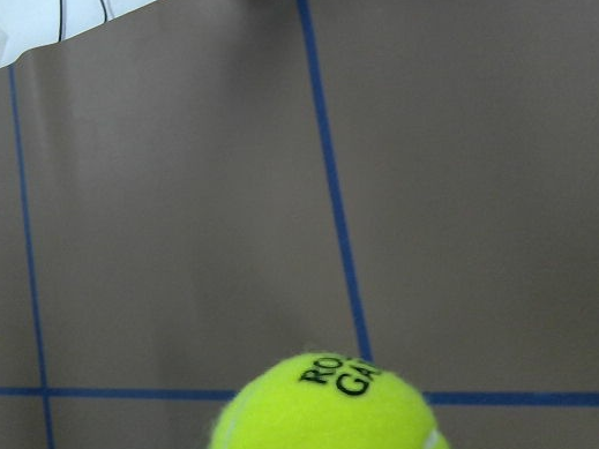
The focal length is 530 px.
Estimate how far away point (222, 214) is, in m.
0.50
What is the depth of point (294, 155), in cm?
46.8
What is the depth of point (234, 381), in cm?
49.4
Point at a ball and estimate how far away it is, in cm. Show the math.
Position in the image: (322, 414)
Opposite edges: (221, 414), (432, 414)
Apparent size = 432 - 221 = 211 px
Real size ≈ 5.6 cm
Depth = focal length · real size / apparent size = 530 · 5.6 / 211 = 14.1 cm
